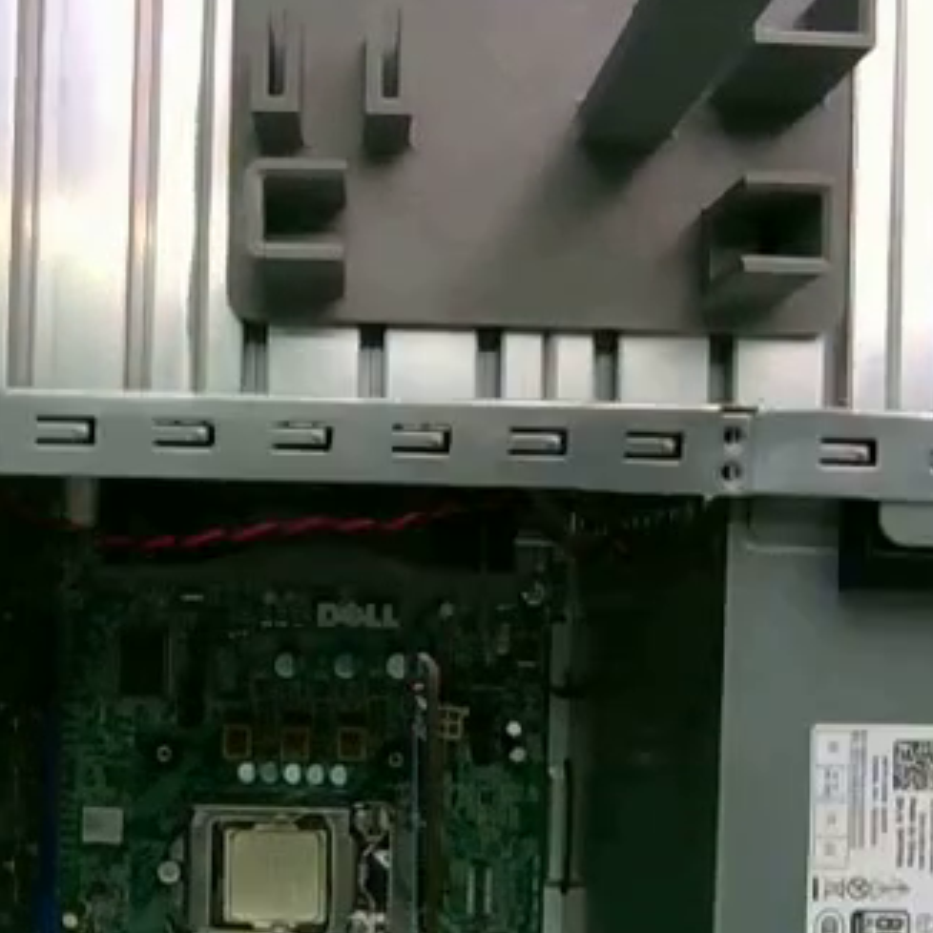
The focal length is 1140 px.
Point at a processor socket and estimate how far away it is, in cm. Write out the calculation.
Location: (273, 882)
Opposite edges: (190, 878), (353, 878)
Size in pixels = 353 - 190 = 163 px
Real size ≈ 5.2 cm
Distance from the camera = focal length · real size / size in pixels = 1140 · 5.2 / 163 = 36.4 cm
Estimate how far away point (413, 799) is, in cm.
36.9
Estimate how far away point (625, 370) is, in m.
0.382
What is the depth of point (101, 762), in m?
0.368
